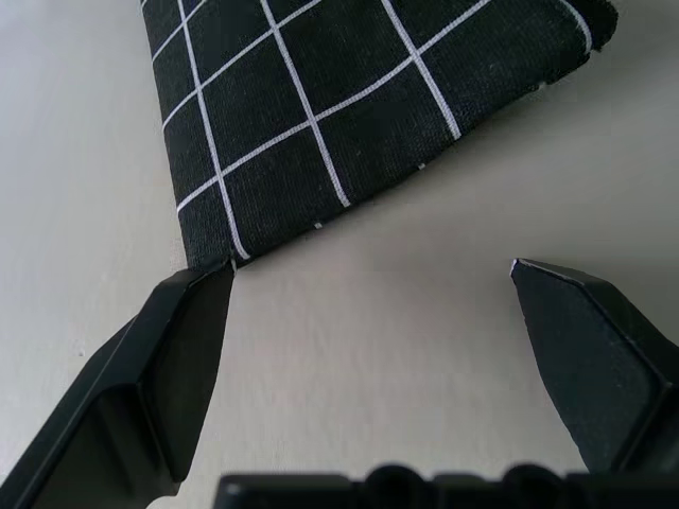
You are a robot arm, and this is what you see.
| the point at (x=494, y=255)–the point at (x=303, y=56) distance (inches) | 3 |
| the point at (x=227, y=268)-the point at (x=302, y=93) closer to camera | point at (x=227, y=268) |
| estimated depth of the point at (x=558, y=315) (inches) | 3 |
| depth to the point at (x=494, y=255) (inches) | 4 |
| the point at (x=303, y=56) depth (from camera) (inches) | 5 |
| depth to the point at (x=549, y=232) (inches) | 4 |
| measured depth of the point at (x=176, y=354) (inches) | 3 |
